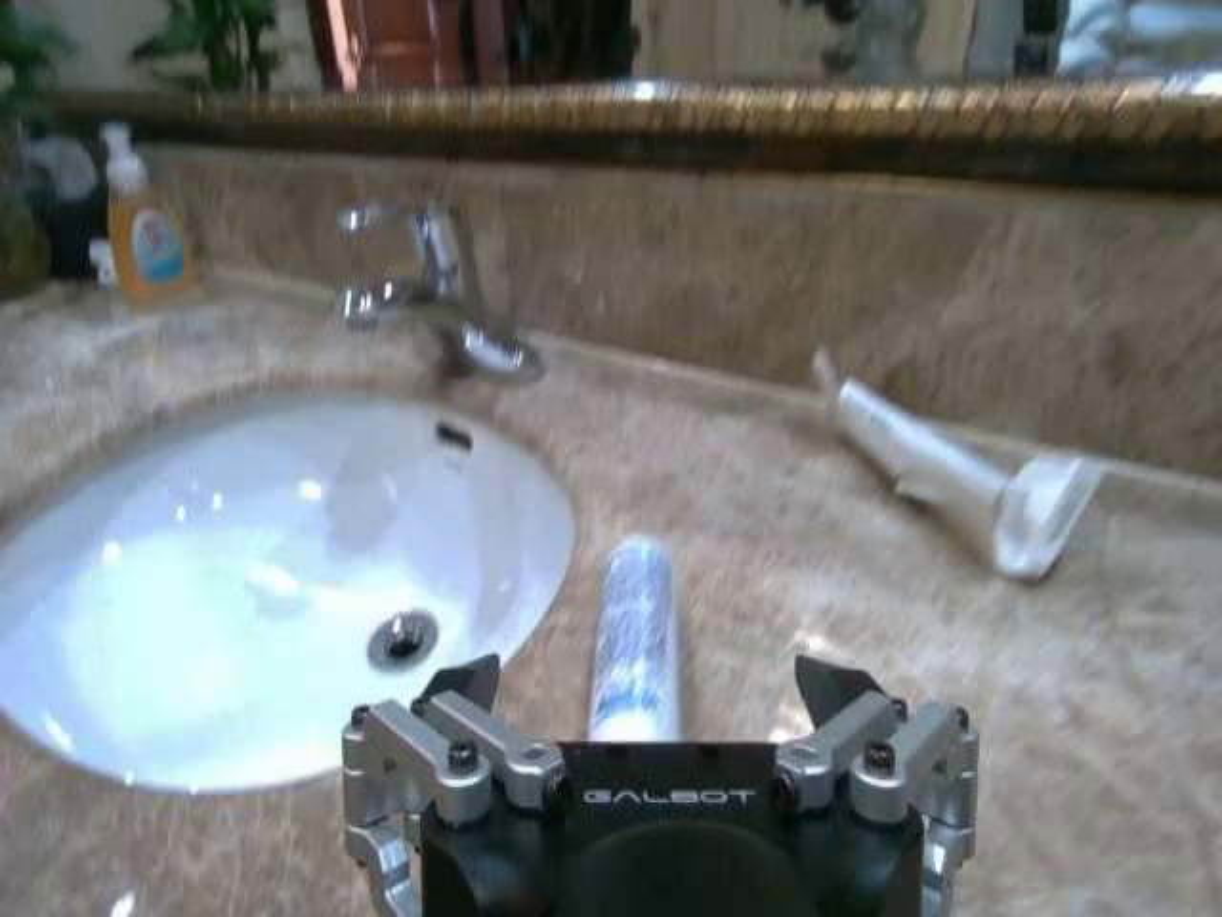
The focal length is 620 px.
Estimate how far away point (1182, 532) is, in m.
0.363
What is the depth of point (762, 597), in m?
0.344
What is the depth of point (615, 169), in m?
0.535
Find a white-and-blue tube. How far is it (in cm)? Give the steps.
Location: (634, 631)
Opposite edges: (596, 638), (680, 638)
Apparent span = 680 − 596 = 84 px
Real span ≈ 3.8 cm
Distance from the camera = focal length × real span ÷ apparent span = 620 × 3.8 ÷ 84 = 28.0 cm
